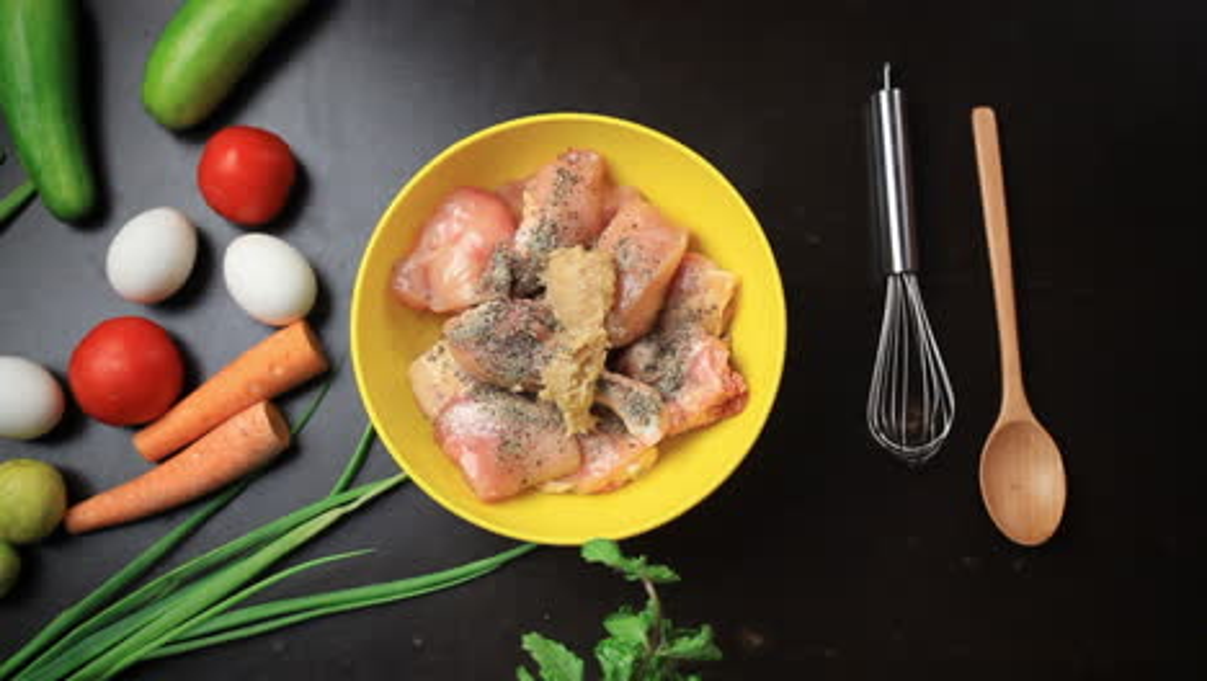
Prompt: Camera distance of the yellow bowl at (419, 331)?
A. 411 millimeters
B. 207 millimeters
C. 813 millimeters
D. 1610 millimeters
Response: C

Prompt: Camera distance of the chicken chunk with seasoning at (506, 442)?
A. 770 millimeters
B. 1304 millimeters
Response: A

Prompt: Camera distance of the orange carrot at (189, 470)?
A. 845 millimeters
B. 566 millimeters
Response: A

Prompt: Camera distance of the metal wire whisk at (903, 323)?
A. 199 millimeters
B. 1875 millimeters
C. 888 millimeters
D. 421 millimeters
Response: C

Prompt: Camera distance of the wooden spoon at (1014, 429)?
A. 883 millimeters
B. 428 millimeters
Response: A

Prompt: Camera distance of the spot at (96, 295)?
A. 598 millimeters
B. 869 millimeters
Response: B

